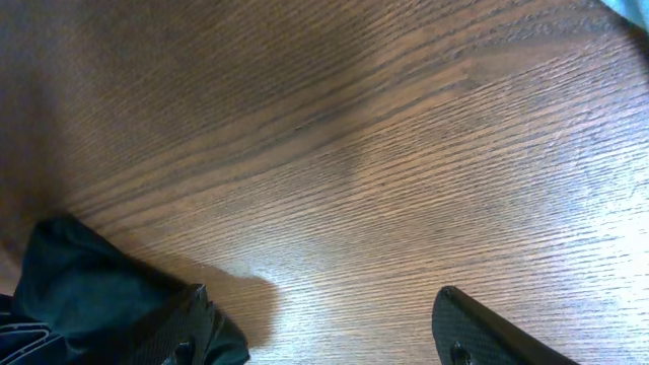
### How far forward of the tool tip is the black garment at (70, 289), along the tool axis, in centimeters? Format: JSON
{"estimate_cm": 10.7}

### Lateral shift needed to align the end effector with the black garment at (70, 289), in centimeters? Format: JSON Use signs: + is right.
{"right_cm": -18.0}

